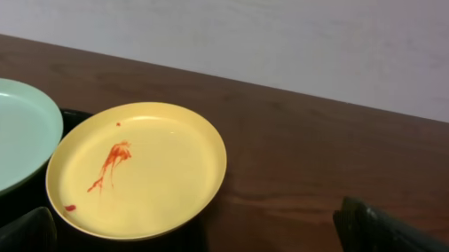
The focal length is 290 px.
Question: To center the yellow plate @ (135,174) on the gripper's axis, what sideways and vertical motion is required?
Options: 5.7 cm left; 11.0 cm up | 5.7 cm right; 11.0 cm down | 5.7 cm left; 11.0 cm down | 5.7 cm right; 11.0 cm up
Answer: 5.7 cm left; 11.0 cm down

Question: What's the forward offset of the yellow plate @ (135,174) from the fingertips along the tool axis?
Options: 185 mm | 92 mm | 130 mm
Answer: 185 mm

